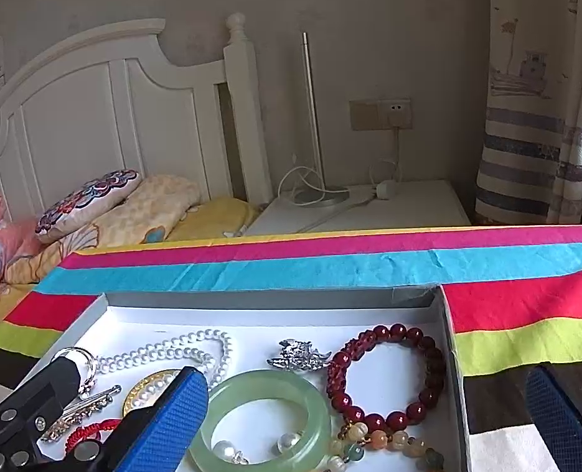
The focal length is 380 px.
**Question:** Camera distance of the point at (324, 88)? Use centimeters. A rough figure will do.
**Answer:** 104 centimeters

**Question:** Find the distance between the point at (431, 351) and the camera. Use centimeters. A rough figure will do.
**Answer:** 21 centimeters

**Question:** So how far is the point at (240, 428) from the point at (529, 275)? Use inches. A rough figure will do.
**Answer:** 10 inches

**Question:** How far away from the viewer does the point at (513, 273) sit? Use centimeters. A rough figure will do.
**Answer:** 29 centimeters

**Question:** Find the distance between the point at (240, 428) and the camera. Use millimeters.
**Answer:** 197 millimeters

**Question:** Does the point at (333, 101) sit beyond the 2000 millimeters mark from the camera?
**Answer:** no

